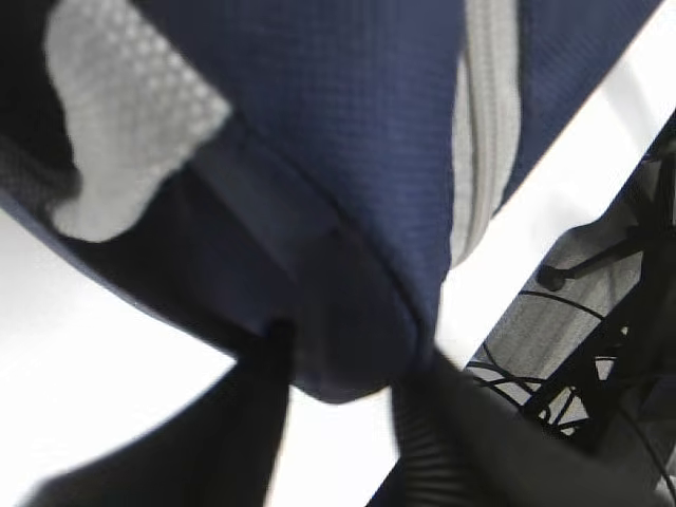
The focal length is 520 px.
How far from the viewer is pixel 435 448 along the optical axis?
0.264 feet

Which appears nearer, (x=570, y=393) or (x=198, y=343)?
(x=198, y=343)

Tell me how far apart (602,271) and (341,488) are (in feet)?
5.615

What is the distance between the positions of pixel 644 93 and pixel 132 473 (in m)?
0.531

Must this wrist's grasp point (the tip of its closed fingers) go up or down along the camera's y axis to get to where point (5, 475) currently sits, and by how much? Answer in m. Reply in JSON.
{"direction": "down", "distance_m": 0.075}

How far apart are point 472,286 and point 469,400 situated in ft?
0.972

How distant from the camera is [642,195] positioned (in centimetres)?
179.8

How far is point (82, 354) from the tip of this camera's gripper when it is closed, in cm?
17.8

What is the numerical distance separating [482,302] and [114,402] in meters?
0.246

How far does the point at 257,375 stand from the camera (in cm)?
8.9

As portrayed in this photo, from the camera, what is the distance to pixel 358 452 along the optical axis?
324 millimetres

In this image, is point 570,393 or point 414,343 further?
point 570,393

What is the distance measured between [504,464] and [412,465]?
0.037 meters

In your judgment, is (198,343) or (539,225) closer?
(198,343)

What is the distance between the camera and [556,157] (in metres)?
0.411

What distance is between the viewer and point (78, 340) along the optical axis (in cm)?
24.6

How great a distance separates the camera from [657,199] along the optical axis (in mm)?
1751

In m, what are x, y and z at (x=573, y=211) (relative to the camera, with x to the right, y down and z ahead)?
(0.190, -0.020, 0.422)

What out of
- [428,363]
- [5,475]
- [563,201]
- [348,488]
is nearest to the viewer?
[428,363]

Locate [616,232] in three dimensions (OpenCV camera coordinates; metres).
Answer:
(0.929, -0.011, 1.750)

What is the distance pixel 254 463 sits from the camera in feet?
0.228

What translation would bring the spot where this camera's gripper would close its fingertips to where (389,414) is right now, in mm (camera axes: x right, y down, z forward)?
(31, 83, 214)

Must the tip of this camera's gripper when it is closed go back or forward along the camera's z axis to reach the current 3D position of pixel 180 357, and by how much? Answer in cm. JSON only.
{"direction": "forward", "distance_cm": 14.9}

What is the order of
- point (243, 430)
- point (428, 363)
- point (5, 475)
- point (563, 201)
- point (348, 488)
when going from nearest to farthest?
point (243, 430)
point (428, 363)
point (5, 475)
point (348, 488)
point (563, 201)

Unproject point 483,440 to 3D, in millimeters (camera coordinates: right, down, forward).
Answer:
(20, 28, 71)

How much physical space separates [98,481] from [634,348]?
0.521 meters

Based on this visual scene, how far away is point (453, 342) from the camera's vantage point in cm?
36.1
